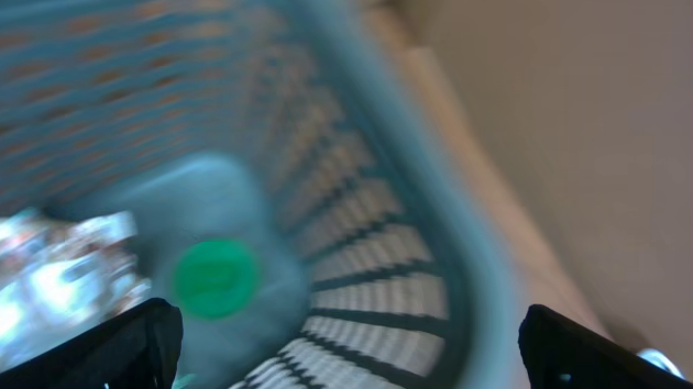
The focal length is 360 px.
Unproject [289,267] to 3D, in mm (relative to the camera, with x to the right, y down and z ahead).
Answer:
(-63, 82, 400)

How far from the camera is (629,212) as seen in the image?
1.548 feet

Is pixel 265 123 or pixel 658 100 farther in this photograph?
pixel 658 100

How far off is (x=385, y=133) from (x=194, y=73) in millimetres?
174

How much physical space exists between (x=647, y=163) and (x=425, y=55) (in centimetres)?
36.3

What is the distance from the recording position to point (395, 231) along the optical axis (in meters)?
0.231

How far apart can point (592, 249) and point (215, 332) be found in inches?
21.26

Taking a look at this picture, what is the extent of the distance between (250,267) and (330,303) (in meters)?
0.100

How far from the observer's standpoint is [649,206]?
449 millimetres

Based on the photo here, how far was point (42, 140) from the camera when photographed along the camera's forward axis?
255 mm

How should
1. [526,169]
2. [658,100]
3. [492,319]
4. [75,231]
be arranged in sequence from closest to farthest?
[492,319] < [75,231] < [658,100] < [526,169]

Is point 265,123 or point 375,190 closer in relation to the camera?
point 375,190

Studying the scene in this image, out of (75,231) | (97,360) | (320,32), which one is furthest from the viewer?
(75,231)

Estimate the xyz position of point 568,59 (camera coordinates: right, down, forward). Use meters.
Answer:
(0.286, -0.174, 0.456)

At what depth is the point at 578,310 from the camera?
0.561 metres

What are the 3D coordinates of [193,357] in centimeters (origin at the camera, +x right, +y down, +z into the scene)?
(-15.0, 15.9, 34.7)

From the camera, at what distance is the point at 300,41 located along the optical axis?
226mm

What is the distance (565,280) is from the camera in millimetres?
571

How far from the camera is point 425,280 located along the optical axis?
0.736 feet

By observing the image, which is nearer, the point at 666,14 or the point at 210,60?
the point at 210,60

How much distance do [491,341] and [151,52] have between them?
275 millimetres

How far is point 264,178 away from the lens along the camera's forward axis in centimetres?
38.5

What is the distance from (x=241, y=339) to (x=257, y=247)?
3.74 inches
